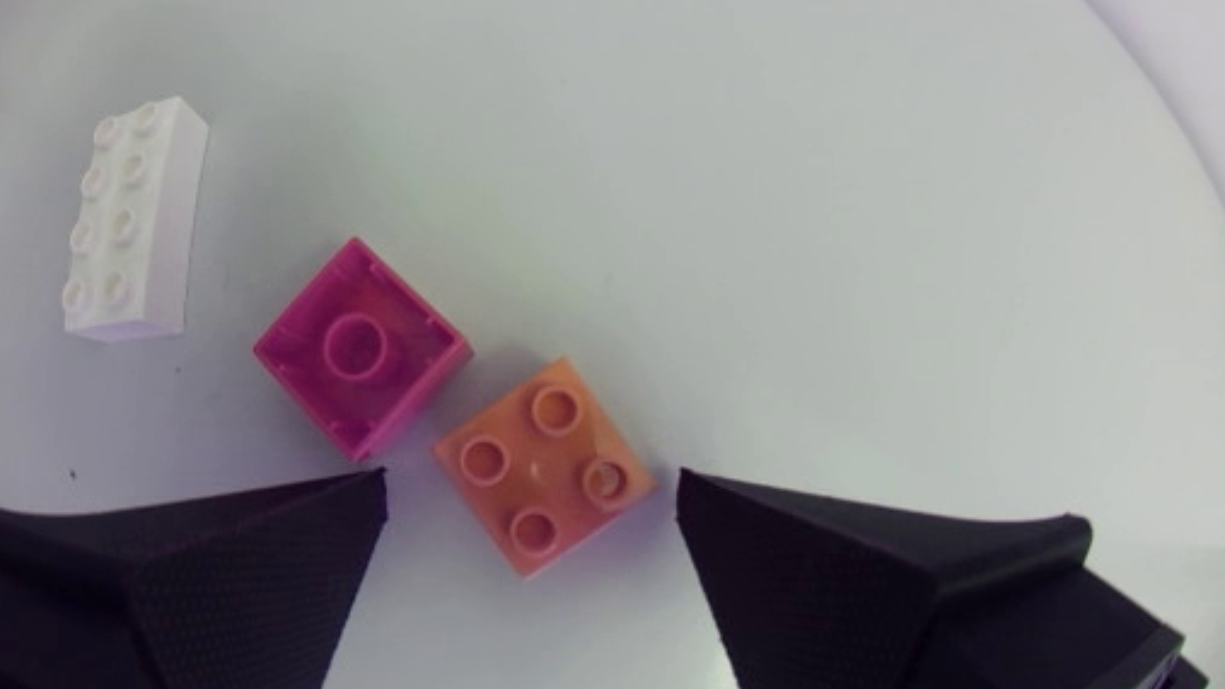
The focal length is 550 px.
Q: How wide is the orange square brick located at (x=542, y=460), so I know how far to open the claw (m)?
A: about 0.030 meters
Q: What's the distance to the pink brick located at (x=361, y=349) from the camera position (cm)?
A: about 10.6 centimeters
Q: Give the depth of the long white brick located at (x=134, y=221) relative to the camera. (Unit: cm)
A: about 10.5 centimeters
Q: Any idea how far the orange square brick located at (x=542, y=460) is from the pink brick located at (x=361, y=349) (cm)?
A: about 4.2 centimeters
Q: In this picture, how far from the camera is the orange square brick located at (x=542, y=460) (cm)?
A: about 10.0 centimeters
